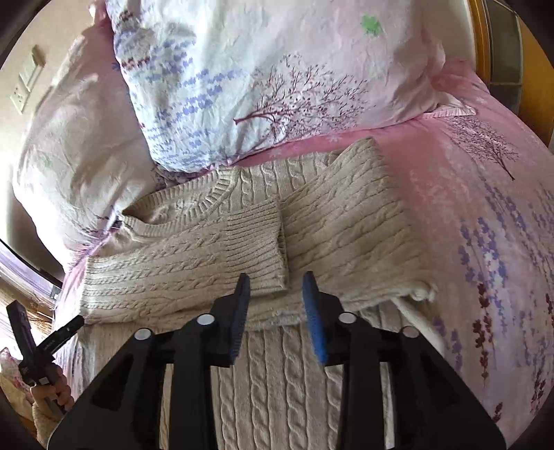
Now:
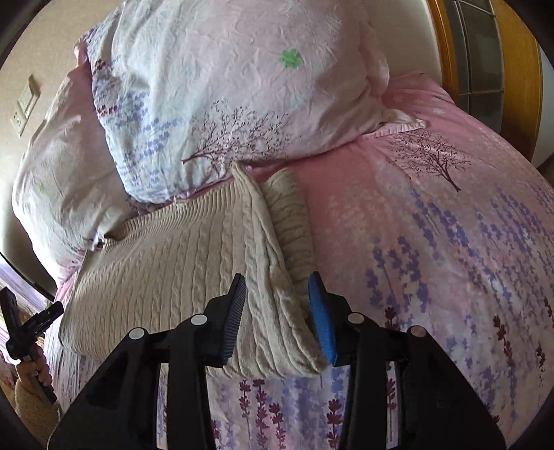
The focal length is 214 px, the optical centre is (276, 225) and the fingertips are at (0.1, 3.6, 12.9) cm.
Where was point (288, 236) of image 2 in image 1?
[390, 209]
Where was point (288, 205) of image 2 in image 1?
[383, 176]
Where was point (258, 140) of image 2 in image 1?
[332, 103]
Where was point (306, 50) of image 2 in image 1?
[385, 21]
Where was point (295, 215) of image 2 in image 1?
[393, 188]
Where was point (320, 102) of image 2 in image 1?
[396, 75]
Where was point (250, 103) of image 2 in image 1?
[327, 62]
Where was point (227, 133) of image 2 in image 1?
[296, 92]
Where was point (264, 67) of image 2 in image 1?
[344, 28]
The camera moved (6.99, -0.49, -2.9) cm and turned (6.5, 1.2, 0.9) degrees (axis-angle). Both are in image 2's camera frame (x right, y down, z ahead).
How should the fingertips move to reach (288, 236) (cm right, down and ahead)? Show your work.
In image 1: (390, 209)
Lens distortion: too large to triangulate
Depth ≈ 16.5 cm
Right of the camera = (x - centre x) · depth / focal length = (288 - 276) · 16.5 / 214 = 0.9 cm
Down from the camera = (y - centre y) · depth / focal length = (236 - 225) · 16.5 / 214 = 0.8 cm
Offset = (right, down, depth) - fingertips = (0.9, 0.8, 16.5) - (0.1, 3.6, 12.9) = (0.8, -2.8, 3.6) cm
Between the fingers? no
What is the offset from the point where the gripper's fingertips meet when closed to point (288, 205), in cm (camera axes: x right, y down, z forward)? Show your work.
In image 1: (383, 176)
Lens distortion: too large to triangulate
Depth ≈ 18.2 cm
Right of the camera = (x - centre x) · depth / focal length = (288 - 276) · 18.2 / 214 = 1.0 cm
Down from the camera = (y - centre y) · depth / focal length = (205 - 225) · 18.2 / 214 = -1.7 cm
Offset = (right, down, depth) - fingertips = (1.0, -1.7, 18.2) - (0.1, 3.6, 12.9) = (0.9, -5.3, 5.3) cm
Between the fingers? no
